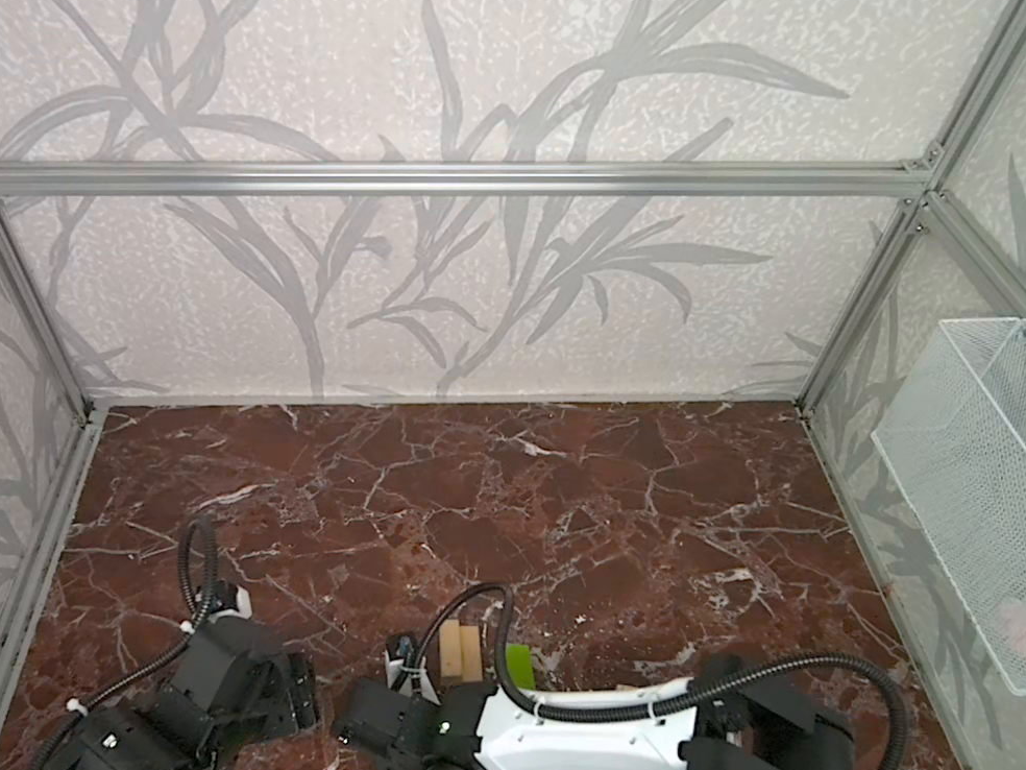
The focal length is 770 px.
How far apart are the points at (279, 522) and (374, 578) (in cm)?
16.5
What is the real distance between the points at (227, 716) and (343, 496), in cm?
56.8
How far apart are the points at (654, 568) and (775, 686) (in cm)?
55.3
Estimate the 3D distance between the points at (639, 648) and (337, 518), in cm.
44.5
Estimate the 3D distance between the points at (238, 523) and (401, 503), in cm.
23.5
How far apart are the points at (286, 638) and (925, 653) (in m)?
0.843
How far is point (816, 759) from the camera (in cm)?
49.4
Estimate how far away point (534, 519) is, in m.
1.099
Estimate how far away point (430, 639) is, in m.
0.790
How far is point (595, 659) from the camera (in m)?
0.958
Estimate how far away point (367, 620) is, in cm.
99.2
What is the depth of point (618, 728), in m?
0.523
